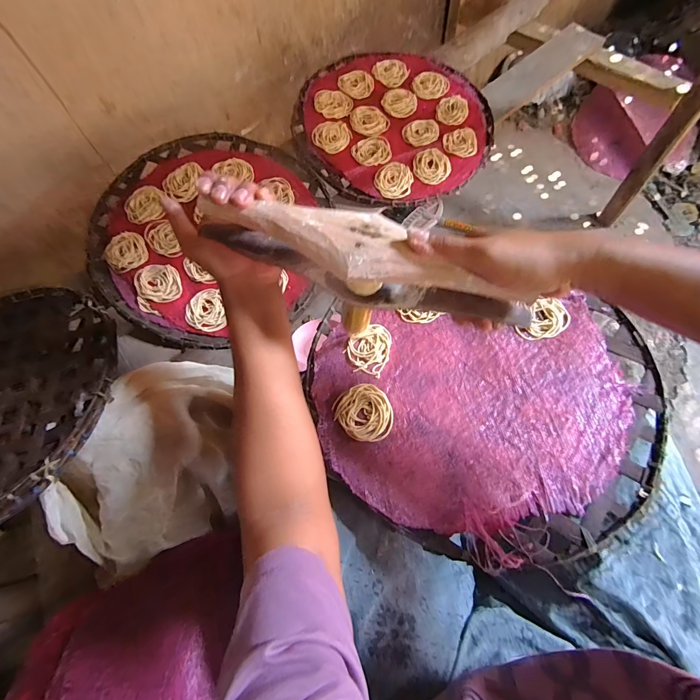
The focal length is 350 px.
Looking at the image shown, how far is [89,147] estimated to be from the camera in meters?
0.69

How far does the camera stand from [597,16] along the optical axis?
133.1cm

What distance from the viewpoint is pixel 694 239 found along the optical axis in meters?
0.93

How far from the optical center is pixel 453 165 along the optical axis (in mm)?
651

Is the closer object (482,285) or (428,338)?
(482,285)

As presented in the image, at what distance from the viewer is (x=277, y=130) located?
879 mm

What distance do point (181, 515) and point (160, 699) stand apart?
19.9 centimetres

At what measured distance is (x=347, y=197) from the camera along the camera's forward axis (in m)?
0.63

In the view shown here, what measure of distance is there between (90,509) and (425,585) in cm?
46.8

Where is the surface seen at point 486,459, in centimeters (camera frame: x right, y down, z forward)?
(15.0, 12.0, 37.9)

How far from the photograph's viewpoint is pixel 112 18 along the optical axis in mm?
583

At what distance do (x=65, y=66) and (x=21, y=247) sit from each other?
36.6 cm

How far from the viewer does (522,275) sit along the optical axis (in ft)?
0.82

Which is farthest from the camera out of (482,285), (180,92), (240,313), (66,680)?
(180,92)

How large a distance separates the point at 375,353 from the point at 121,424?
318 mm

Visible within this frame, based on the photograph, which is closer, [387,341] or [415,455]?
[415,455]

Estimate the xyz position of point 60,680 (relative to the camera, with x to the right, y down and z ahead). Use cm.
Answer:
(-35.3, 40.4, 42.8)

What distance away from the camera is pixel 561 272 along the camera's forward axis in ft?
0.80

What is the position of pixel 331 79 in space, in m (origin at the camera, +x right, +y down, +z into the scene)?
(-0.037, -0.552, 0.704)

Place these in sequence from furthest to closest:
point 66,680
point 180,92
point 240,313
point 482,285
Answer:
point 180,92
point 66,680
point 240,313
point 482,285

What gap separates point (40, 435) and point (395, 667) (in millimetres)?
472

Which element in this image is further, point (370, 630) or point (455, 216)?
point (455, 216)
